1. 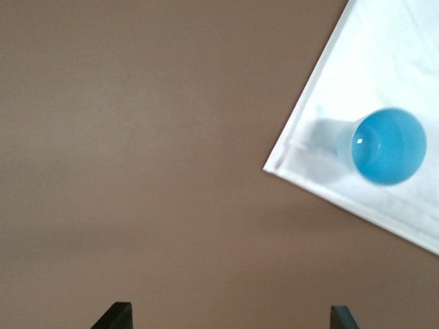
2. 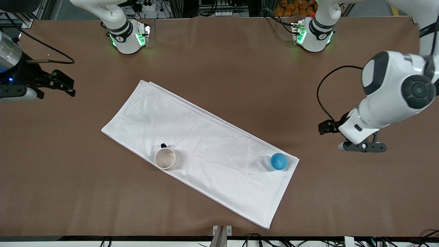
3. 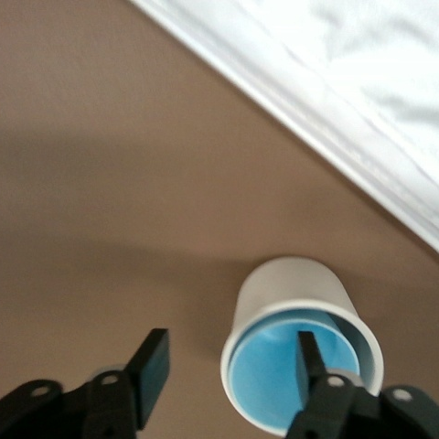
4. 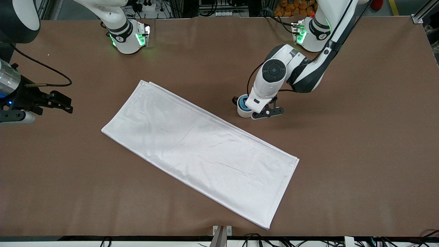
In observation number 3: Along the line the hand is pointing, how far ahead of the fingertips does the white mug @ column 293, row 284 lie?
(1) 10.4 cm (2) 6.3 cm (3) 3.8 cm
(2) 6.3 cm
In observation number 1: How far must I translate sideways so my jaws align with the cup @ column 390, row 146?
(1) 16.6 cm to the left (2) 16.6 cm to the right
(2) 16.6 cm to the right
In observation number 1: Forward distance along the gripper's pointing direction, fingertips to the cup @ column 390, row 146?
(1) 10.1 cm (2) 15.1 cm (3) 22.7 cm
(3) 22.7 cm
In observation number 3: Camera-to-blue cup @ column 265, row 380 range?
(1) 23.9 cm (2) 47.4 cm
(1) 23.9 cm
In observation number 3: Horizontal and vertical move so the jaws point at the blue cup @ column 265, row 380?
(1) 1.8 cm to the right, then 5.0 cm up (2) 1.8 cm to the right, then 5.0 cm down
(2) 1.8 cm to the right, then 5.0 cm down
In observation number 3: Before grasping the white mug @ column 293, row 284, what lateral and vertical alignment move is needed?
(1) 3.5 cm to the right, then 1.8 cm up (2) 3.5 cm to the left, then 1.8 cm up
(1) 3.5 cm to the right, then 1.8 cm up
